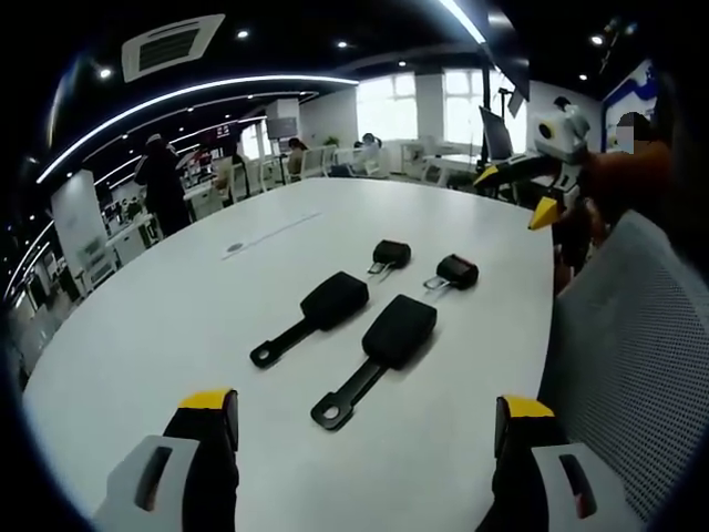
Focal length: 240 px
Q1. Is the distance from the camera to point (430, 441) greater than the distance to point (486, 397)? (Y/N)
A1. N

Q2. Is the distance from the camera to point (275, 210) greater than the distance to point (421, 254)? (Y/N)
A2. Y

Q3. Is the distance from the camera to point (335, 388) greater than the distance to point (270, 460)? (Y/N)
A3. Y

Q4. How far is point (182, 369) from where the picture was taken (centimetres)?
A4. 20.3 cm or so.

